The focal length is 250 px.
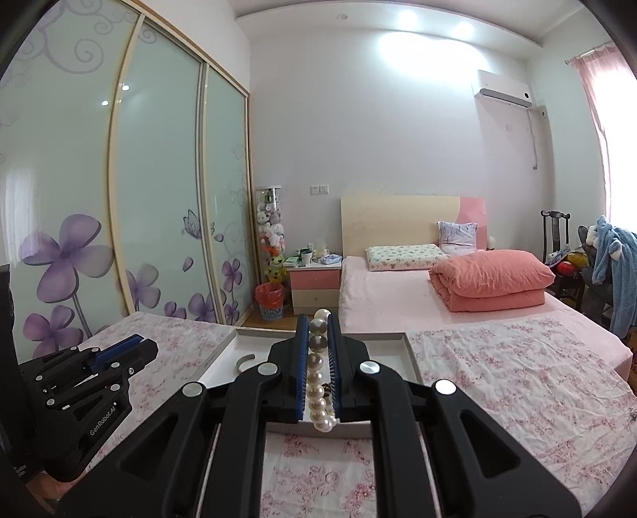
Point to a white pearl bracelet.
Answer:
[316, 382]

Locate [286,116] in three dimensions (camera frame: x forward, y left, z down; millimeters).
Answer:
(2176, 320, -1439)

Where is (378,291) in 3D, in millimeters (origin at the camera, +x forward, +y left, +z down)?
(1485, -374, 205)

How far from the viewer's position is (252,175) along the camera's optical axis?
7.690 feet

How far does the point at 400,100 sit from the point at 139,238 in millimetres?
2486

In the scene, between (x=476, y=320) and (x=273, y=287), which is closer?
(x=476, y=320)

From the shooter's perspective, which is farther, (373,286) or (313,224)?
(313,224)

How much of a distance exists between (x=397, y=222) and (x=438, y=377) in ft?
6.638

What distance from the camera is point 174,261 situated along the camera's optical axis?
128.2cm

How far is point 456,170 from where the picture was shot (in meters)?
2.065

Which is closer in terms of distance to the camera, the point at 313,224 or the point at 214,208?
the point at 214,208

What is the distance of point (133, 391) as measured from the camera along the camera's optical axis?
27.9 centimetres

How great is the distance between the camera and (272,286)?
224.2 cm

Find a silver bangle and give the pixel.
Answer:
(244, 360)

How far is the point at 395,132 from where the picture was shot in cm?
208.0

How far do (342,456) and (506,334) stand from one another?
0.410m

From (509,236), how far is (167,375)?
298.7 centimetres

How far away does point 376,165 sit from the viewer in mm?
2177

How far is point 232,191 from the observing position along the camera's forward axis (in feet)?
6.535
